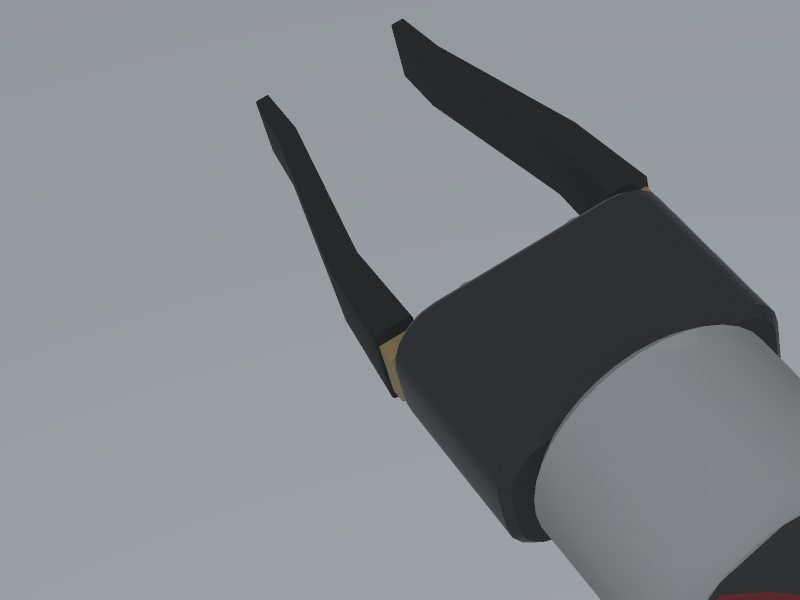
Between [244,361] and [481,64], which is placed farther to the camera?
[481,64]

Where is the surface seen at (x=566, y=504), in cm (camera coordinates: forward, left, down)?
(50.3, -4.0, 5.0)

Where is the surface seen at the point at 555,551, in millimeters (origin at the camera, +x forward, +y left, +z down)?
(792, -59, 96)

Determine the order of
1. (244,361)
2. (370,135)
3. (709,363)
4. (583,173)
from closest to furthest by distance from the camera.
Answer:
(709,363)
(583,173)
(244,361)
(370,135)

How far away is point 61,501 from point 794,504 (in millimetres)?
402

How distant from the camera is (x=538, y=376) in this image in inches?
20.43

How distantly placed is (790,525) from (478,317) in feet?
0.363

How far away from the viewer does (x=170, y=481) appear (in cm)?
80.8

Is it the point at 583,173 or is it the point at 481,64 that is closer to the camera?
the point at 583,173

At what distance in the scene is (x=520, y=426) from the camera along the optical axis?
1.677 feet

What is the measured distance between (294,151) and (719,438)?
0.176 metres

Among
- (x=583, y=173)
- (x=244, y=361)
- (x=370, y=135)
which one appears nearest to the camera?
(x=583, y=173)

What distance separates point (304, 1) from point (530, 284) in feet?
1.436

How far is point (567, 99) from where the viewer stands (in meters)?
0.917

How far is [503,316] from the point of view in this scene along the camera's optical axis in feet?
1.748

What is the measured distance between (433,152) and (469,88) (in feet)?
0.969

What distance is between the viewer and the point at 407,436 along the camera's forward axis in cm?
82.0

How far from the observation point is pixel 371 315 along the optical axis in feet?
1.818

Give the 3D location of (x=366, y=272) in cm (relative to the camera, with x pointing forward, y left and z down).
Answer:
(56.5, 0.9, -0.7)

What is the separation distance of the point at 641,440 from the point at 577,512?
2.6 cm

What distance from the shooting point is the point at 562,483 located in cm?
50.3

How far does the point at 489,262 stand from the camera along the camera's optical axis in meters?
0.867
